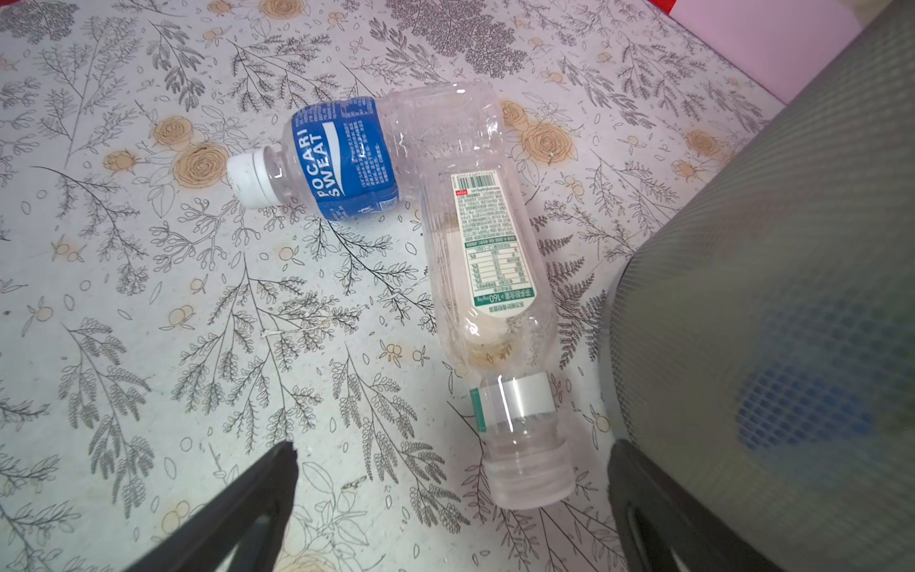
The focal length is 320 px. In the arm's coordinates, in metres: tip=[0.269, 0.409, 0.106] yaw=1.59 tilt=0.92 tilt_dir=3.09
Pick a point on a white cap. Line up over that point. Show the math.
White cap: pixel (249, 177)
Spot straight below the gripper: (434, 454)
Offset right in the image ≈ -0.107 m
Offset up in the image ≈ 0.132 m
Image right, in the arm's axes = (cos(yaw), sin(yaw)) = (cos(1.59), sin(1.59)) = (-0.019, 1.000)
Image up, in the arm's axes = (-sin(yaw), cos(yaw)) = (-1.000, -0.019)
Move = offset right × image right + offset up × image up = -0.107 × (-0.019, 1.000) + 0.132 × (-1.000, -0.019) = (-0.130, -0.110) m
Target = tip + move = (0.269, 0.409) + (-0.130, -0.110) = (0.139, 0.299) m
Distance to move = √((-0.130)² + (-0.110)²) = 0.170 m
Already lined up (within 0.02 m)? 0.170 ≥ 0.02, so no
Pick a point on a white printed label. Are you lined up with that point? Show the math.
White printed label: pixel (503, 292)
Spot straight below the gripper: (434, 454)
Offset right in the image ≈ 0.028 m
Offset up in the image ≈ 0.063 m
Image right, in the arm's axes = (cos(yaw), sin(yaw)) = (cos(1.59), sin(1.59)) = (-0.019, 1.000)
Image up, in the arm's axes = (-sin(yaw), cos(yaw)) = (-1.000, -0.019)
Move = offset right × image right + offset up × image up = 0.028 × (-0.019, 1.000) + 0.063 × (-1.000, -0.019) = (-0.064, 0.027) m
Target = tip + move = (0.269, 0.409) + (-0.064, 0.027) = (0.205, 0.436) m
Distance to move = √((-0.064)² + 0.027²) = 0.069 m
Lined up (within 0.02 m)? 0.069 ≥ 0.02, so no
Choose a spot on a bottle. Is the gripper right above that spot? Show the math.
Bottle: pixel (421, 148)
Spot straight below the gripper: (434, 454)
Offset right in the image ≈ -0.012 m
Offset up in the image ≈ 0.147 m
Image right, in the arm's axes = (cos(yaw), sin(yaw)) = (cos(1.59), sin(1.59)) = (-0.019, 1.000)
Image up, in the arm's axes = (-sin(yaw), cos(yaw)) = (-1.000, -0.019)
Move = offset right × image right + offset up × image up = -0.012 × (-0.019, 1.000) + 0.147 × (-1.000, -0.019) = (-0.147, -0.015) m
Target = tip + move = (0.269, 0.409) + (-0.147, -0.015) = (0.122, 0.394) m
Distance to move = √((-0.147)² + (-0.015)²) = 0.148 m
Lined up (within 0.02 m)? 0.148 ≥ 0.02, so no
